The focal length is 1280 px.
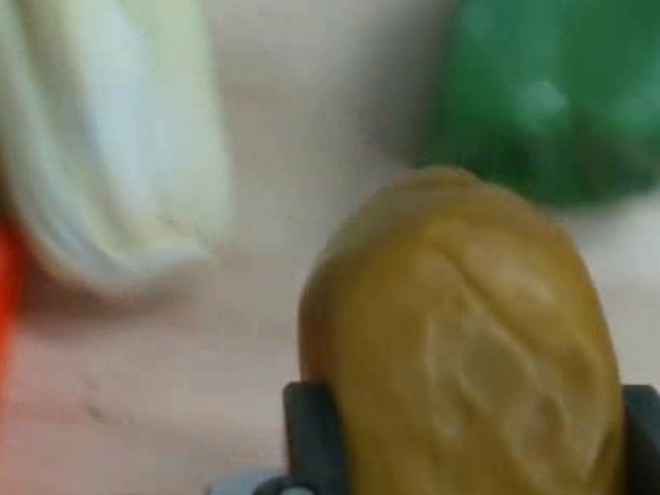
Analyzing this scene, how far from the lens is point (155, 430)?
1.074ft

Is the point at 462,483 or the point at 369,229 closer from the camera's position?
the point at 462,483

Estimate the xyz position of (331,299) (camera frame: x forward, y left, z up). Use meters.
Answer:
(0.182, 0.000, -0.007)

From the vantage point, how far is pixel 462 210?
184 mm

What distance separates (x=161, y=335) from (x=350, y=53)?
92mm

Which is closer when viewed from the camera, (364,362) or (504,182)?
(364,362)

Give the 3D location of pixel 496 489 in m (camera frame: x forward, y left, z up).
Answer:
(0.163, -0.021, -0.030)

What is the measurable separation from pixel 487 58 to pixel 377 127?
0.061m

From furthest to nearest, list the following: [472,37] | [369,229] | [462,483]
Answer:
[472,37], [369,229], [462,483]

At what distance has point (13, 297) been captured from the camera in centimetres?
33.0

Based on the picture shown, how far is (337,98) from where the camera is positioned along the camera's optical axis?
1.137ft

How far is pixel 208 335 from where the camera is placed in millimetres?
333

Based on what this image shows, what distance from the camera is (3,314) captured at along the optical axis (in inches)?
12.77

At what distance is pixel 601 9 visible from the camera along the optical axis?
29.5 cm

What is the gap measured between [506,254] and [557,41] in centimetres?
12.7

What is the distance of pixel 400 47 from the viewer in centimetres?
35.0

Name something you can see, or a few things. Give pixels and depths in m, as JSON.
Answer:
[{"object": "yellow-brown potato", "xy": [470, 390], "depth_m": 0.168}, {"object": "celery", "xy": [92, 72], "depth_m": 0.306}, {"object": "green bell pepper", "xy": [576, 30], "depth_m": 0.292}]

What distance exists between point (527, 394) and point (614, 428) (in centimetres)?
1.3
